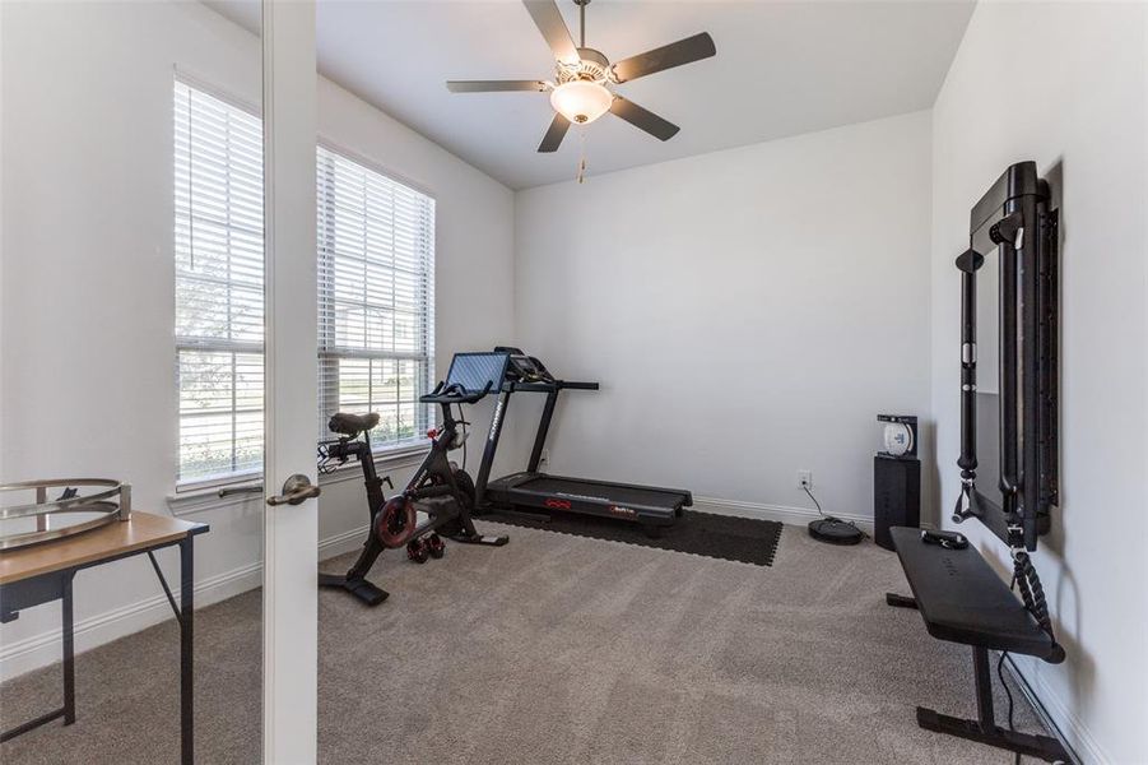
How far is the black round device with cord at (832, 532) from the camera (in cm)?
344.7
